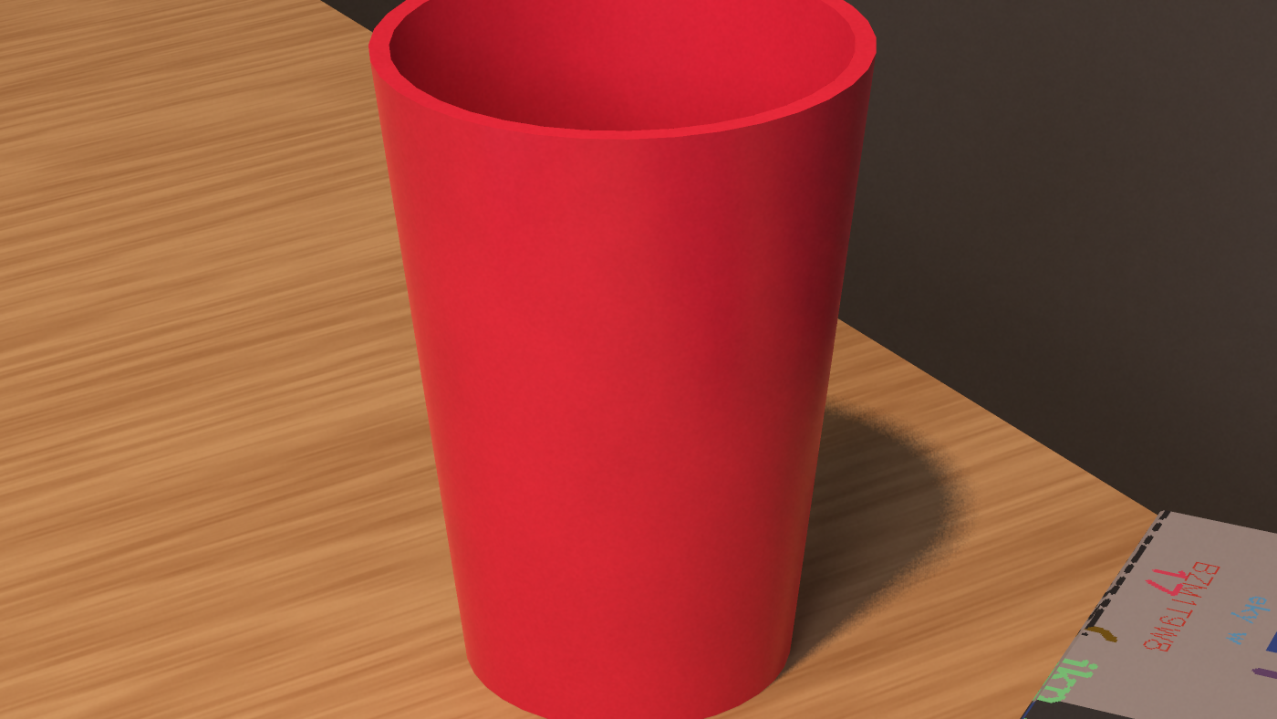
Work out how far the cup at pixel [625, 325] is from the camera's viewpoint. [metres] about 0.473 m
Next: point [1229, 517] or point [393, 268], which is closer to the camera? point [393, 268]
How far does point [202, 581] lie from the point of view of this shot in metres? about 0.553 m
Which object lies further away from the lens, point [1166, 558] or point [432, 515]? point [432, 515]
In this picture, how far from the camera is point [754, 133] in metres? about 0.462 m
From the viewpoint of this shot, is point [728, 426] under 0.2 m away? no
Tell me the distance between point [728, 426] and the cup at pixel [625, 325]. [metres] about 0.025 m
